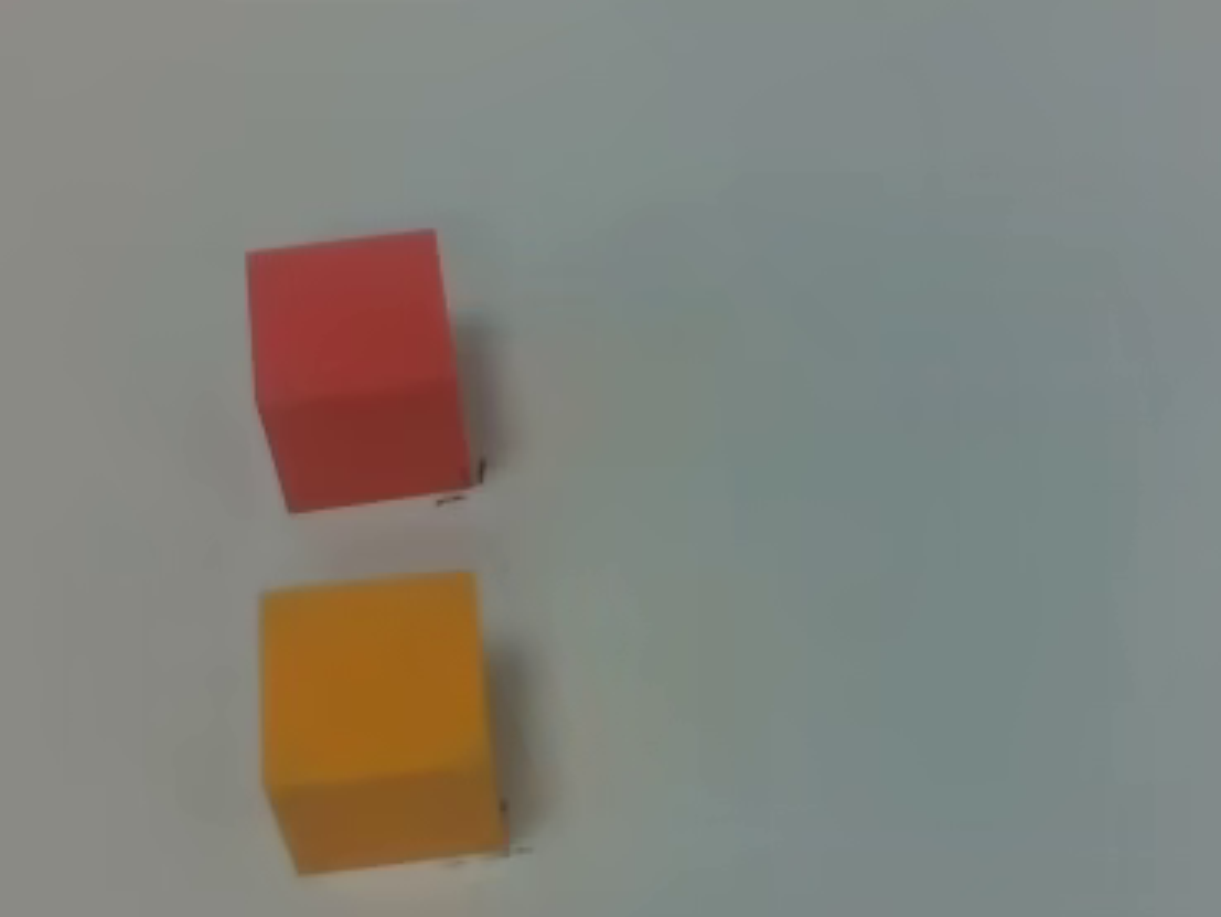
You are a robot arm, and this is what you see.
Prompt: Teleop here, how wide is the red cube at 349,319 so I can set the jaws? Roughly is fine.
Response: 39 mm.

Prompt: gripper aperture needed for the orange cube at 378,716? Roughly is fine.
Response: 40 mm.

